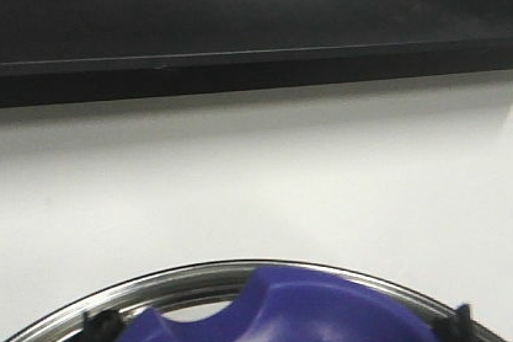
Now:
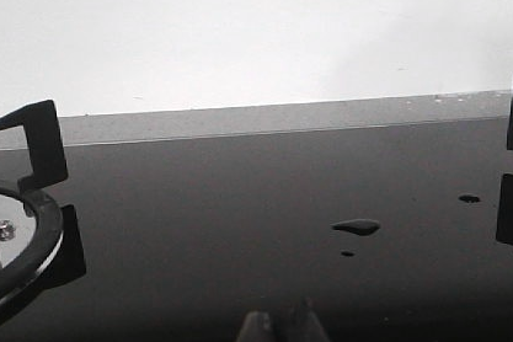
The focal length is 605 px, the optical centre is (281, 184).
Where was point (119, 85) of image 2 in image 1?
out of view
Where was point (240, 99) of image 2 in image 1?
out of view
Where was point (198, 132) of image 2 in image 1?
out of view
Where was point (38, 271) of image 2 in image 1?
out of view
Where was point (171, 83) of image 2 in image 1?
out of view
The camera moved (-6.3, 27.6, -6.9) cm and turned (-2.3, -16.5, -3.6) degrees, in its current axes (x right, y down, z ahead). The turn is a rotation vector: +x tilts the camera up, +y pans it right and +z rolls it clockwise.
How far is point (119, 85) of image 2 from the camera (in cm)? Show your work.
In image 1: out of view, so can't triangulate
Depth by eye ~ 53.7 cm
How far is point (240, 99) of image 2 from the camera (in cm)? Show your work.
In image 1: out of view, so can't triangulate
Depth by eye ~ 55.4 cm
